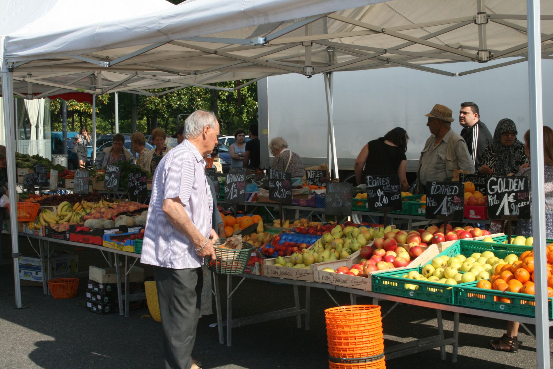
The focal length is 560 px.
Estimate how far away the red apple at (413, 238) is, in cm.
430.9
